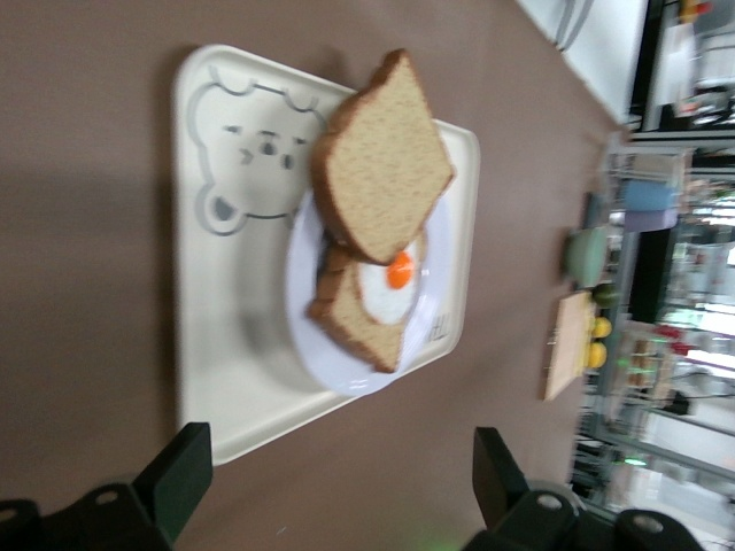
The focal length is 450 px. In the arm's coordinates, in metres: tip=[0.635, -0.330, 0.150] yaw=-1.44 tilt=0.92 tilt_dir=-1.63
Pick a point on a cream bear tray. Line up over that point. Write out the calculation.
Cream bear tray: pixel (231, 344)
Going straight down, the gripper lands at: (141, 352)
Error right in the picture ≈ 0.061 m
Error up in the picture ≈ -0.015 m
Picture right, in the arm's axes = (cos(yaw), sin(yaw)) = (cos(-1.44), sin(-1.44)) = (0.130, -0.991)
Picture up, in the arm's axes = (-sin(yaw), cos(yaw)) = (0.991, 0.130)
Move = error right × picture right + error up × picture up = 0.061 × (0.130, -0.991) + (-0.015) × (0.991, 0.130) = (-0.007, -0.062) m
Goal = tip + move = (0.635, -0.330) + (-0.007, -0.062) = (0.628, -0.392) m
Length of the move = √((-0.007)² + (-0.062)²) = 0.062 m
Lined up before moving (within 0.02 m)? 0.062 ≥ 0.02, so no
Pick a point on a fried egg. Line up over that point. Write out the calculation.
Fried egg: pixel (387, 293)
Going straight down, the gripper lands at: (141, 352)
Error right in the picture ≈ 0.181 m
Error up in the picture ≈ 0.001 m
Picture right, in the arm's axes = (cos(yaw), sin(yaw)) = (cos(-1.44), sin(-1.44)) = (0.130, -0.991)
Picture up, in the arm's axes = (-sin(yaw), cos(yaw)) = (0.991, 0.130)
Move = error right × picture right + error up × picture up = 0.181 × (0.130, -0.991) + 0.001 × (0.991, 0.130) = (0.025, -0.179) m
Goal = tip + move = (0.635, -0.330) + (0.025, -0.179) = (0.660, -0.509) m
Length of the move = √(0.025² + (-0.179)²) = 0.181 m
Lined up before moving (within 0.02 m)? 0.181 ≥ 0.02, so no
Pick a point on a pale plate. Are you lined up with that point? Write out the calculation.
Pale plate: pixel (345, 373)
Going straight down, the gripper lands at: (141, 352)
Error right in the picture ≈ 0.143 m
Error up in the picture ≈ -0.061 m
Picture right, in the arm's axes = (cos(yaw), sin(yaw)) = (cos(-1.44), sin(-1.44)) = (0.130, -0.991)
Picture up, in the arm's axes = (-sin(yaw), cos(yaw)) = (0.991, 0.130)
Move = error right × picture right + error up × picture up = 0.143 × (0.130, -0.991) + (-0.061) × (0.991, 0.130) = (-0.042, -0.150) m
Goal = tip + move = (0.635, -0.330) + (-0.042, -0.150) = (0.593, -0.480) m
Length of the move = √((-0.042)² + (-0.150)²) = 0.156 m
Lined up (within 0.02 m)? 0.156 ≥ 0.02, so no
